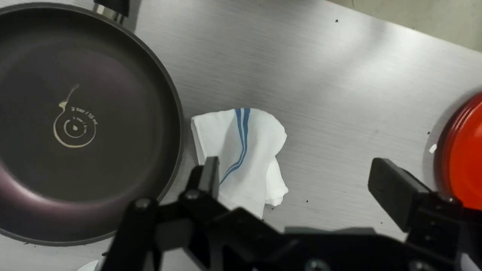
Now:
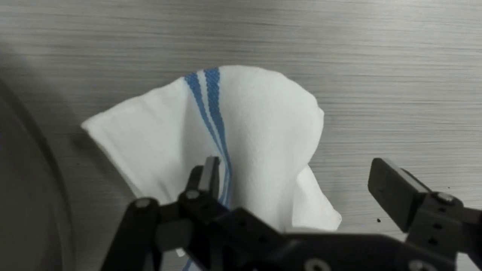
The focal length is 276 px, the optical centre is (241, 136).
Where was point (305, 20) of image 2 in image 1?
[292, 101]
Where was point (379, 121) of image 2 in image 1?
[318, 152]
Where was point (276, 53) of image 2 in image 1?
[277, 111]
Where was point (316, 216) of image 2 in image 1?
[281, 187]
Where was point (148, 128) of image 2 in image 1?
[219, 129]
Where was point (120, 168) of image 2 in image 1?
[204, 143]
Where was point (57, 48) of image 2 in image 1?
[192, 90]
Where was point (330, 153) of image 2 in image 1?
[293, 162]
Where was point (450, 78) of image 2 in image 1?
[351, 140]
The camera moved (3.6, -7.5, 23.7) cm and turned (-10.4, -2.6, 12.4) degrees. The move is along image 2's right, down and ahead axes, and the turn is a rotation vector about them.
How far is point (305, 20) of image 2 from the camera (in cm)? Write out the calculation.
In image 1: (292, 101)
Lens distortion: small
With the camera's turn undone = (292, 101) rotated by (10.4, 2.6, -12.4) degrees = (293, 36)
Shift in y = 36 - 20 = 16 px
Pixels from centre = 36 - 136 = -100 px
Depth = (focal length · move down - pixels from centre · move ahead) / shift = (276 · (-7.5) - (-100) · 23.7) / 16 = (-2070 - (-2370)) / 16 = 300 / 16 = 18.8 cm
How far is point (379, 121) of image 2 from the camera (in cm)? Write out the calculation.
In image 1: (318, 152)
Lens distortion: small
With the camera's turn undone = (318, 152) rotated by (10.4, 2.6, -12.4) degrees = (329, 83)
Shift in x = 329 - 379 = -50 px
Pixels from centre = 329 - 241 = 88 px
Depth = (focal length · move right - pixels from centre · move ahead) / shift = (276 · 3.6 - 88 · 23.7) / (-50) = (993.6 - 2085.6) / (-50) = -1092 / (-50) = 21.8 cm
